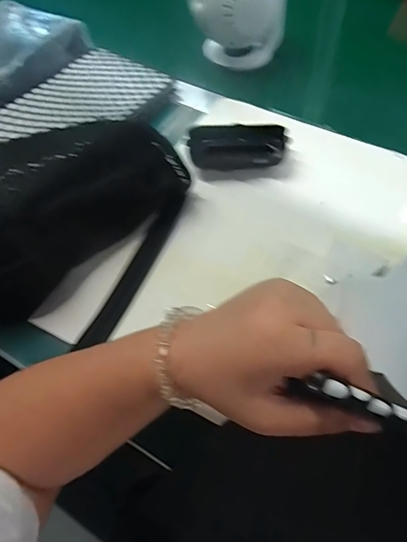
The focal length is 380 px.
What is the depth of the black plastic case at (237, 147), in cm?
41.8
